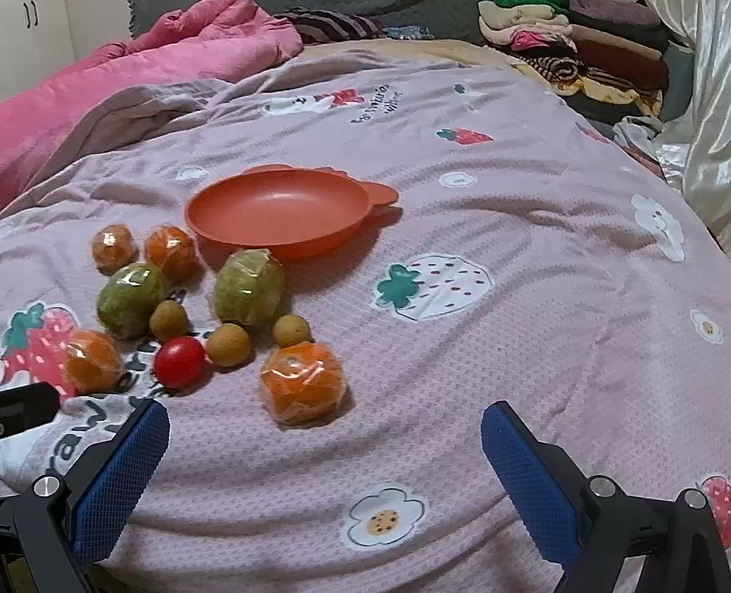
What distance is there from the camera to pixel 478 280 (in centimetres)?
24.8

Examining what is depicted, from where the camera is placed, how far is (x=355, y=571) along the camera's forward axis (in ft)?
0.443

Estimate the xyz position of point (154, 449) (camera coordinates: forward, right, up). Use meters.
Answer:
(0.090, -0.058, -0.044)

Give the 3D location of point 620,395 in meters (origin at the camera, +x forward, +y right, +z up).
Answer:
(0.187, 0.153, -0.057)

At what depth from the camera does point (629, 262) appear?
0.906 ft

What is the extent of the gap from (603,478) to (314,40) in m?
1.780

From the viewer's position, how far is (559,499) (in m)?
0.066

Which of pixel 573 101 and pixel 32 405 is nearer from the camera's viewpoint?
pixel 32 405

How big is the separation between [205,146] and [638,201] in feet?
1.656

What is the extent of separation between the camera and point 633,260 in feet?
0.919

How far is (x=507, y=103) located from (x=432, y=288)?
21.47 inches

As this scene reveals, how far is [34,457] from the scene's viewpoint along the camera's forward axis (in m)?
0.142

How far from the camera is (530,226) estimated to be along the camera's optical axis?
300 mm

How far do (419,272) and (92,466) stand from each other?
217 millimetres

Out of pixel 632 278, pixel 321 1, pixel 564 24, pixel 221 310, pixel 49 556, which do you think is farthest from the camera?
pixel 321 1

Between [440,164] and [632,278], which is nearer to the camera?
[632,278]

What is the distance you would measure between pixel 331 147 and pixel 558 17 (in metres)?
1.615

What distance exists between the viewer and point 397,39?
1.519m

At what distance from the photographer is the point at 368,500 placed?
155 mm

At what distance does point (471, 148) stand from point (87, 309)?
40.7 cm

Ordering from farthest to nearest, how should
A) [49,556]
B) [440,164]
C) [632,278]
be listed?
[440,164] > [632,278] > [49,556]

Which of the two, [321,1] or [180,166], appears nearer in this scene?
[180,166]

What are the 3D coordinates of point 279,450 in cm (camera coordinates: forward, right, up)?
(16.5, -3.8, -7.2)
